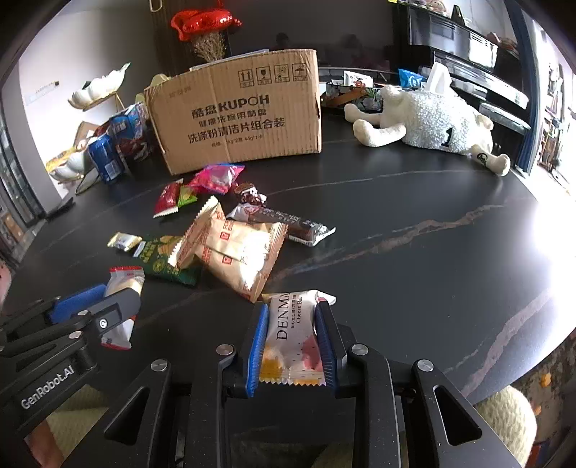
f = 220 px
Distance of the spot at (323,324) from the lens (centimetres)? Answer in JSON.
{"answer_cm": 9.5}
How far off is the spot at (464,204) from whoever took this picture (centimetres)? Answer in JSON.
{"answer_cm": 21.2}
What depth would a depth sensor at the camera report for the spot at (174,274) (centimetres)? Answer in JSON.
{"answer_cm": 17.3}
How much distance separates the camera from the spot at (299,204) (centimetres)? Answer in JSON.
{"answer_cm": 22.8}
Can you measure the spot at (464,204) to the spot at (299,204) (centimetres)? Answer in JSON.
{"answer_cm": 20.9}
